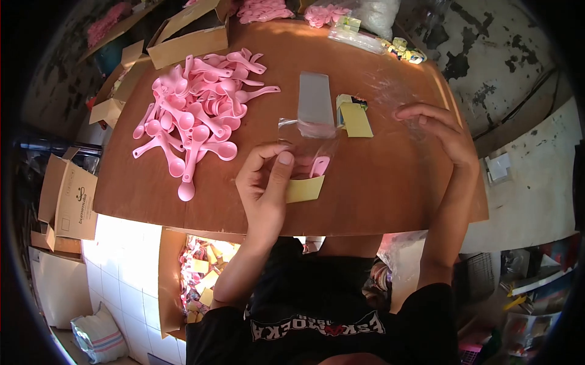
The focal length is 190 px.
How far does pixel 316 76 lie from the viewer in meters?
0.43

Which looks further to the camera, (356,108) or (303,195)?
(356,108)

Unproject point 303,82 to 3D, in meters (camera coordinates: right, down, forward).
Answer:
(0.006, -0.261, 0.415)

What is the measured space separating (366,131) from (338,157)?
89 millimetres

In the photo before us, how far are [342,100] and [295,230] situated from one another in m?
0.28

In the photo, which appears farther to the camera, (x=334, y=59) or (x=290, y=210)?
(x=334, y=59)

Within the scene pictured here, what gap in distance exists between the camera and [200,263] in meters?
0.79

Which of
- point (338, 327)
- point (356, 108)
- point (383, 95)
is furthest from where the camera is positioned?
point (383, 95)

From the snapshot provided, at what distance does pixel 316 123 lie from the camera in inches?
14.88

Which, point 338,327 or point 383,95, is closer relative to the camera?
point 338,327

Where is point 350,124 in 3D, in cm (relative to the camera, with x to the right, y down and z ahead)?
(10.5, -13.2, 37.1)

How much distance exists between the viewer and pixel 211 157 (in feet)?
1.10

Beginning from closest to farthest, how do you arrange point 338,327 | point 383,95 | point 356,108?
point 338,327 < point 356,108 < point 383,95

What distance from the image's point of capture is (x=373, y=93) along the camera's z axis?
44.4 centimetres

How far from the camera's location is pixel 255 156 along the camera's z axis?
0.646ft

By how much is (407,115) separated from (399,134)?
0.21 meters

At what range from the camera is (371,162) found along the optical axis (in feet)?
1.22

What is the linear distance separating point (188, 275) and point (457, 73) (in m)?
2.30

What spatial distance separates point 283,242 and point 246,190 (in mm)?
444

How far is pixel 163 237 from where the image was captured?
0.65 meters

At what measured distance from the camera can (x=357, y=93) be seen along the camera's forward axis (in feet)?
1.42

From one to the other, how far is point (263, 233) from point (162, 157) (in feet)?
1.00

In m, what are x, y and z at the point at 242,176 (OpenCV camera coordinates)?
(-0.064, -0.012, 0.201)
